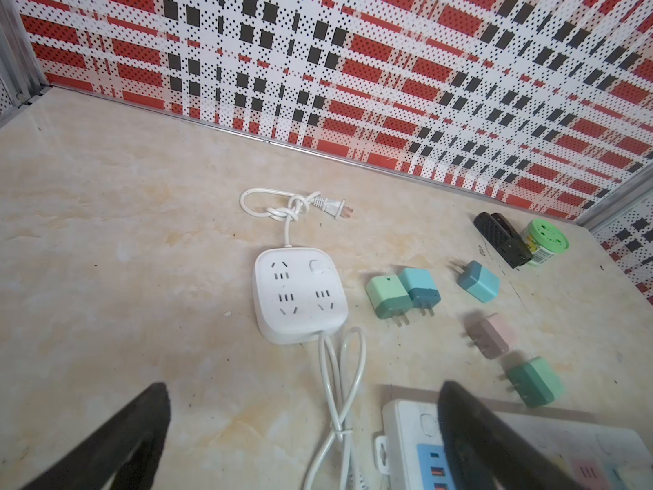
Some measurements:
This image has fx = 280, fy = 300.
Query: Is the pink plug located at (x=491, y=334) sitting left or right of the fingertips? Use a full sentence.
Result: To line up with the pink plug located at (x=491, y=334), the gripper must shift right.
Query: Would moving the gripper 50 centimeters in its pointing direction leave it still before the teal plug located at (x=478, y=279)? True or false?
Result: False.
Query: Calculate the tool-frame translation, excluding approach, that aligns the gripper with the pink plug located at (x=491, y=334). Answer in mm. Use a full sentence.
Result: The in-plane displacement from the gripper axis to the pink plug located at (x=491, y=334) amounts to 237 millimeters to the right and 161 millimeters down.
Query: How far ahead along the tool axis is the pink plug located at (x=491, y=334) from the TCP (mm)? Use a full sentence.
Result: In the gripper's forward direction, the gap from the tips to the pink plug located at (x=491, y=334) measures 193 millimeters.
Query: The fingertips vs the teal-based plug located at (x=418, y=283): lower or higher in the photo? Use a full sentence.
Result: In the photo, the fingertips appear lower than the teal-based plug located at (x=418, y=283).
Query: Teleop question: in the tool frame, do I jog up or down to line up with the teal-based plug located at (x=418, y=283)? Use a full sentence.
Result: For pointing at the teal-based plug located at (x=418, y=283), the required vertical shift in gripper coordinates is down.
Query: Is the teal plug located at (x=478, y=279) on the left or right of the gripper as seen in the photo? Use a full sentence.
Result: To center on the teal plug located at (x=478, y=279), the arm must translate right.
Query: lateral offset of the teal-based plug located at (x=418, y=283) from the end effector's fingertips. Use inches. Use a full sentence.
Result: With respect to the gripper tips, the lateral displacement of the teal-based plug located at (x=418, y=283) is 6.0 inches to the right.
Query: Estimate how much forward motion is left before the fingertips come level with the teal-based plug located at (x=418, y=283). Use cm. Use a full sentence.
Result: For the fingertips to be even with the teal-based plug located at (x=418, y=283), the arm must advance 23.6 centimeters.
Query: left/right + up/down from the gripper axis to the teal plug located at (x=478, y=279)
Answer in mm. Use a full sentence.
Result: The sideways and vertical offset from the gripper's axis to the teal plug located at (x=478, y=279) is 254 millimeters to the right and 134 millimeters down.
